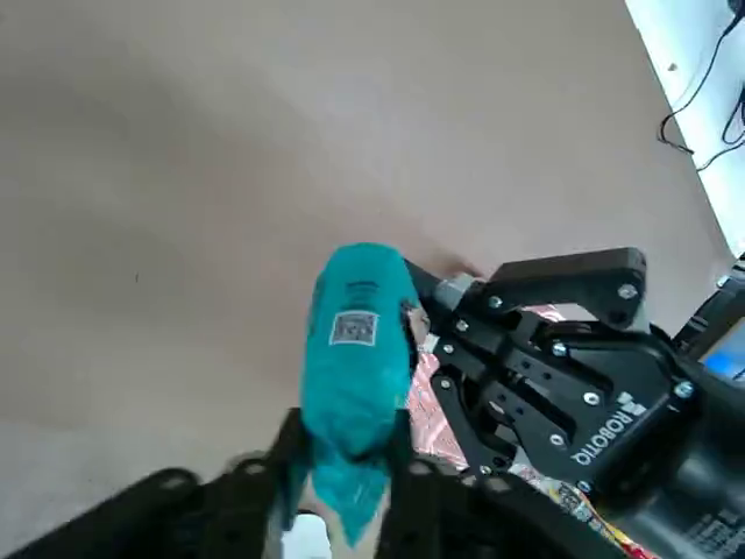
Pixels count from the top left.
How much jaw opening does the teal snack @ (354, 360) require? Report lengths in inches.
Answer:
Around 1.3 in, I'd say.
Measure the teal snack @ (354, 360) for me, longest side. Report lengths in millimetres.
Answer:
93 mm or so.
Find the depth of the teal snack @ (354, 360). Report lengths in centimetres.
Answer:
It's 13.4 cm away.
